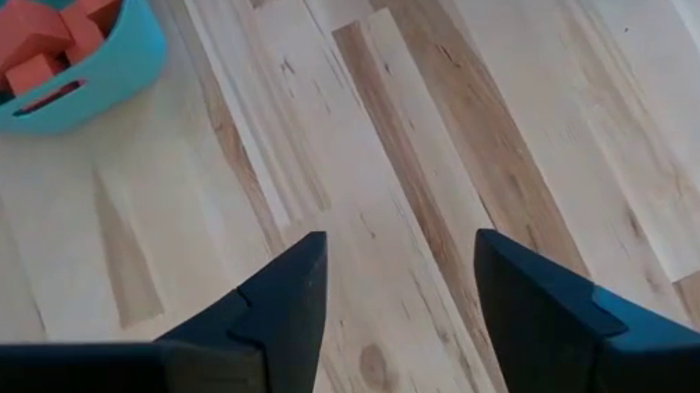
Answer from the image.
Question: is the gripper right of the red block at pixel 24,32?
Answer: Yes.

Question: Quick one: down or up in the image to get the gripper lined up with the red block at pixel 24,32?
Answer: Up.

